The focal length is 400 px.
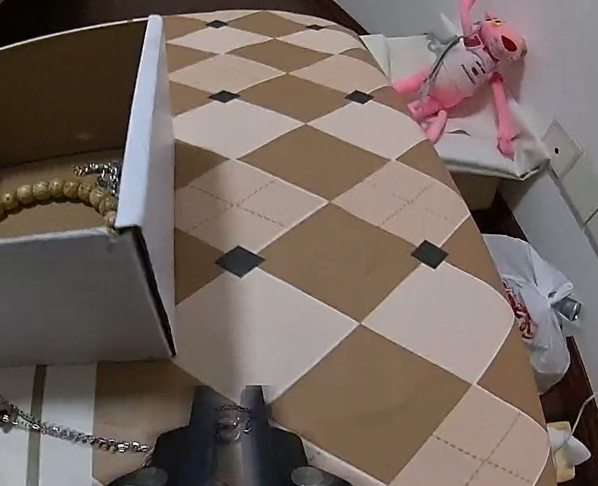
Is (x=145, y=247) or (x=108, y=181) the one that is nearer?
(x=145, y=247)

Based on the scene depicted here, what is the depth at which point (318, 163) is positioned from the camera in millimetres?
200

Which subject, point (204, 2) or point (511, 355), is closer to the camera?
point (511, 355)

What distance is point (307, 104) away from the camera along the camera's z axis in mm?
233

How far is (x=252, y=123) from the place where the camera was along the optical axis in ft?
0.702

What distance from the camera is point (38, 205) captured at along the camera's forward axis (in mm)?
160

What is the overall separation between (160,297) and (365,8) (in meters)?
1.402

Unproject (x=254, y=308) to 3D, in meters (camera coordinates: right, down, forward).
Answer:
(-0.016, 0.024, 0.146)

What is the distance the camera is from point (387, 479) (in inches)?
4.50

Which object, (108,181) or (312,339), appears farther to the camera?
(108,181)

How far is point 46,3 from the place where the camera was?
154.6cm

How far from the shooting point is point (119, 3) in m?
1.483

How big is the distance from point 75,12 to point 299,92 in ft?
5.997

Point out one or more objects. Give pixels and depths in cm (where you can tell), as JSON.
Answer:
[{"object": "wooden bead bracelet", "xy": [32, 197]}, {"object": "pink plush toy", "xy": [472, 62], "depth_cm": 66.3}, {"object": "silver chain necklace", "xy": [60, 431]}, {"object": "plastic bag", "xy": [537, 310], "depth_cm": 49.6}]

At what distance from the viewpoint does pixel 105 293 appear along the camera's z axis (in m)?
0.089

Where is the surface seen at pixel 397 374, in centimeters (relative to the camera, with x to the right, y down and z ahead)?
(3.7, 4.6, 13.8)

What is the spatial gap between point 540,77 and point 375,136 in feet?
2.059

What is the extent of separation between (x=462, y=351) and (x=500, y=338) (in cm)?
2.2
